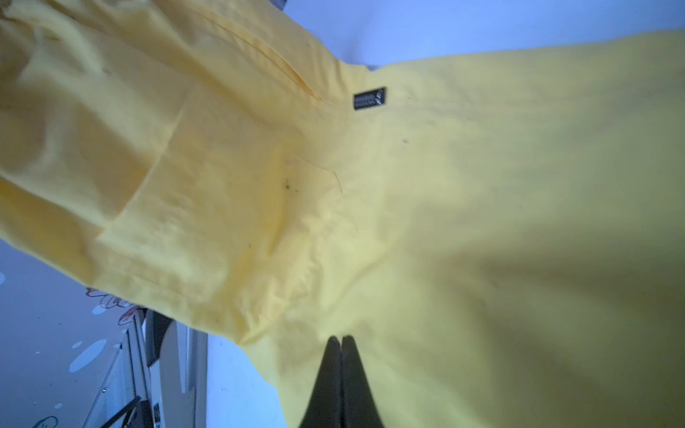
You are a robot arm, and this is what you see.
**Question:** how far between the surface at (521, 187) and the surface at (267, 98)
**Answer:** ~18.3 cm

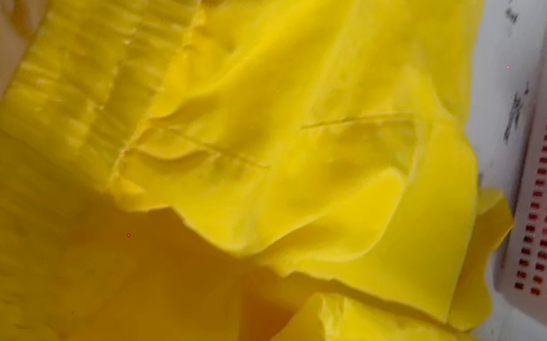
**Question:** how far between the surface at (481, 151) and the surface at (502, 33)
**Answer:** ~10.4 cm

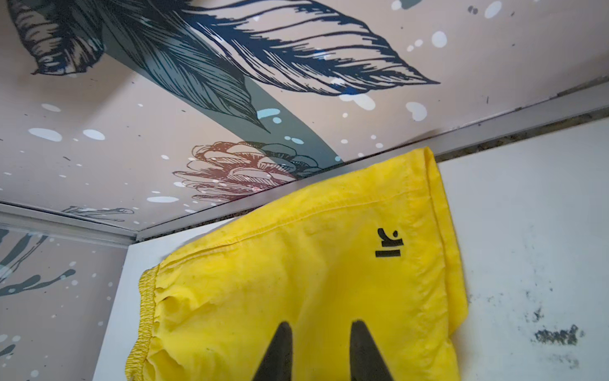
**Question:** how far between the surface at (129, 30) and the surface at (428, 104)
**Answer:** ~27.4 cm

